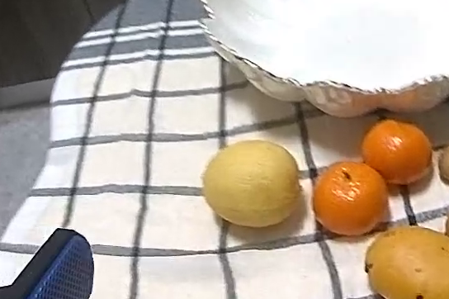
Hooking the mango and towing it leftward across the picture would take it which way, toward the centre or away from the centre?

Toward the centre

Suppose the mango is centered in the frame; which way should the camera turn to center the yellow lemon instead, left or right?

Left

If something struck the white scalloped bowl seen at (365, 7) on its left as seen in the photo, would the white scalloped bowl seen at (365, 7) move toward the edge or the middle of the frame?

The edge

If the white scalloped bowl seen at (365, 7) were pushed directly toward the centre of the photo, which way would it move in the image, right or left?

Left

